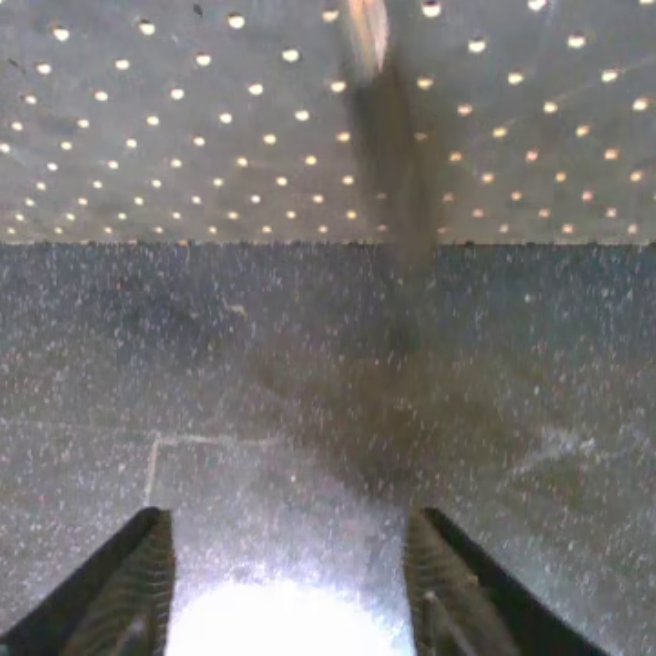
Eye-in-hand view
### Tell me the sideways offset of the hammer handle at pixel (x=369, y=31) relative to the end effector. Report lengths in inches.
0.8 inches to the right.

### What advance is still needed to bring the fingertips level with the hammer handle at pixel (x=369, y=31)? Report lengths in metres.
Approximately 0.112 metres.

